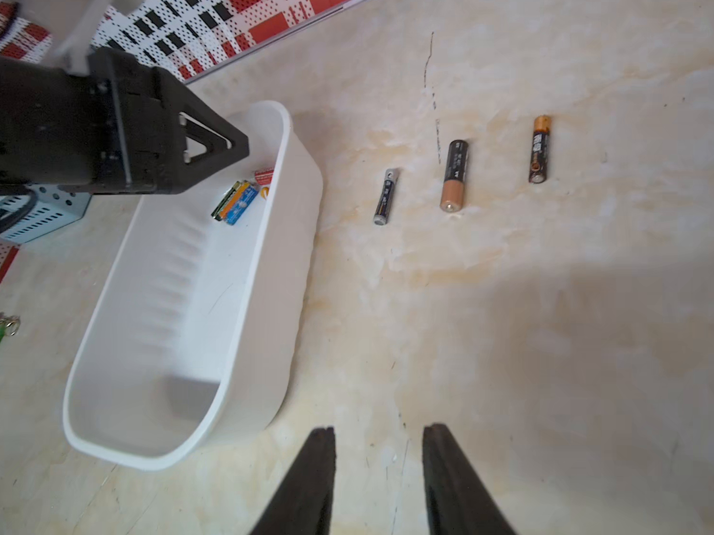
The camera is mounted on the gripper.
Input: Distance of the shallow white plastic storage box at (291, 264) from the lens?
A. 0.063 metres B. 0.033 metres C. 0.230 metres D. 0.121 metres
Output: C. 0.230 metres
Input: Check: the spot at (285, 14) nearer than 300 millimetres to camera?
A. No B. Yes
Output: A. No
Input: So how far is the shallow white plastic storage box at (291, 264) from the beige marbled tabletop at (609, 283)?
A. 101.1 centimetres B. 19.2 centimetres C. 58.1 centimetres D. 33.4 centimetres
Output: B. 19.2 centimetres
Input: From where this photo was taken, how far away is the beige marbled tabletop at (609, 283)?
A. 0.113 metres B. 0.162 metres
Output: B. 0.162 metres
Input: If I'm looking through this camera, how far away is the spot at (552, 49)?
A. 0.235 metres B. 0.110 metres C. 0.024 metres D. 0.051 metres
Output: A. 0.235 metres
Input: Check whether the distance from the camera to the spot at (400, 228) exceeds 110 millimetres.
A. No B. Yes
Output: B. Yes
